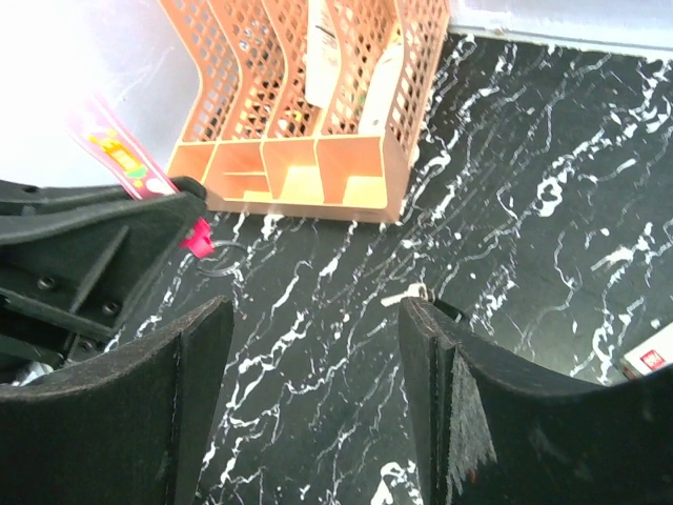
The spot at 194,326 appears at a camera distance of 10.7 cm.
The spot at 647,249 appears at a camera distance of 36.3 cm.
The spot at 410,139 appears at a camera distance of 49.7 cm.
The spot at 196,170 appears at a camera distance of 59.8 cm.
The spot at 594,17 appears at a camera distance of 44.9 cm.
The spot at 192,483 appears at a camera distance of 10.5 cm.
